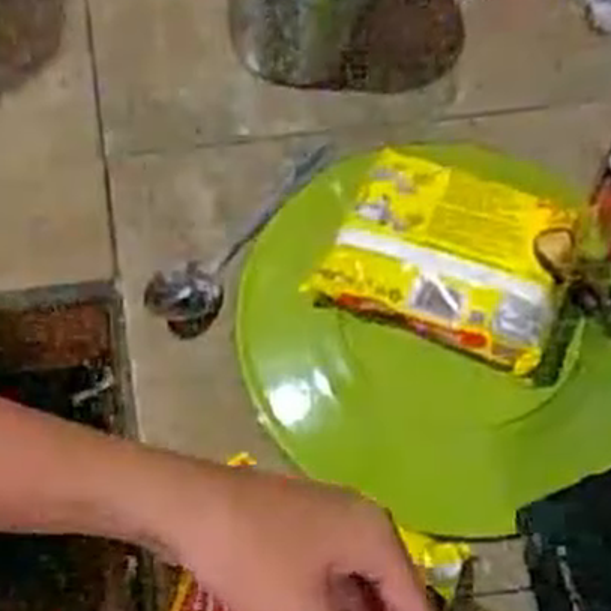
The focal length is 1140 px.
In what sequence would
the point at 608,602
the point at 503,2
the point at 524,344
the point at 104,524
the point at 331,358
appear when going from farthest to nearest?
the point at 503,2 → the point at 331,358 → the point at 524,344 → the point at 608,602 → the point at 104,524

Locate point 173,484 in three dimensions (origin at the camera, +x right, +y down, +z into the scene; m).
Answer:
(-0.052, 0.070, 0.442)

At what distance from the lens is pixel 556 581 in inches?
21.62

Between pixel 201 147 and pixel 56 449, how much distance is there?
341mm

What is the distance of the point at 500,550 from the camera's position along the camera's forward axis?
0.618 m

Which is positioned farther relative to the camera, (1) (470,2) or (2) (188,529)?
(1) (470,2)

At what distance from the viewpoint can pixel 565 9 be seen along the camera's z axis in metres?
0.784

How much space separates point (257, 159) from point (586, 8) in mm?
247

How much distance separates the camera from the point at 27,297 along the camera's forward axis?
666 millimetres

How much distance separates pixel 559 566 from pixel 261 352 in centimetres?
24.0

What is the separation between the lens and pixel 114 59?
0.761 meters

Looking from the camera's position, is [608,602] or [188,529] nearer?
[188,529]

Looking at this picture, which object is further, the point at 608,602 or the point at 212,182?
the point at 212,182

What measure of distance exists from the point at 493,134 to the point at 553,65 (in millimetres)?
66

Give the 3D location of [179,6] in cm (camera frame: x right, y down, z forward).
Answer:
(-8.7, -20.4, 78.4)

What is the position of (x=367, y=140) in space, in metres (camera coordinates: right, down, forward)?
(0.039, -0.105, 0.738)

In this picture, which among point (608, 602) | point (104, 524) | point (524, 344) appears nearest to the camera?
point (104, 524)

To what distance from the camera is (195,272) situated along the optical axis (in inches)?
26.30

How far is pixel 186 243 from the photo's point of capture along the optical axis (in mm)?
690

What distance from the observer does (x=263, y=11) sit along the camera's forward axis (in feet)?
2.517

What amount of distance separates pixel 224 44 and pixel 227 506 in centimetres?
40.3

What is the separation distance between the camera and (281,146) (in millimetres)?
734

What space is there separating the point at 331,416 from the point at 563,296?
0.196 metres
